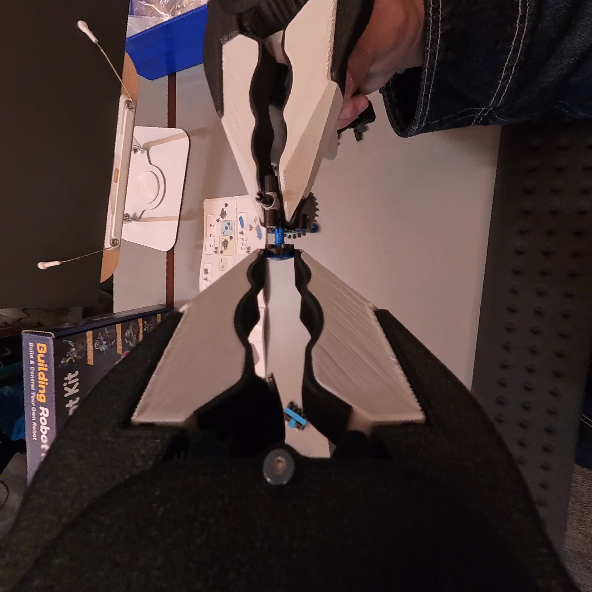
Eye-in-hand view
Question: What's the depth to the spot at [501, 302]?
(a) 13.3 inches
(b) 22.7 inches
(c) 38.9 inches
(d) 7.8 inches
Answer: a

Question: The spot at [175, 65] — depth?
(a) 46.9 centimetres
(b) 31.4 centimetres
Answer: a

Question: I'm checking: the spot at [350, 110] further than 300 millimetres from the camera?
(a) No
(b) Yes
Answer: a

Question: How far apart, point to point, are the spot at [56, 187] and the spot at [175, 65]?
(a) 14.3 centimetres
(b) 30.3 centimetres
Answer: b

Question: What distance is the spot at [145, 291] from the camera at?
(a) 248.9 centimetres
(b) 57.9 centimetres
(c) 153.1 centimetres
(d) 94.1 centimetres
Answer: b

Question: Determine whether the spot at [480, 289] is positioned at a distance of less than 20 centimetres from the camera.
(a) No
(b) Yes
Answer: a

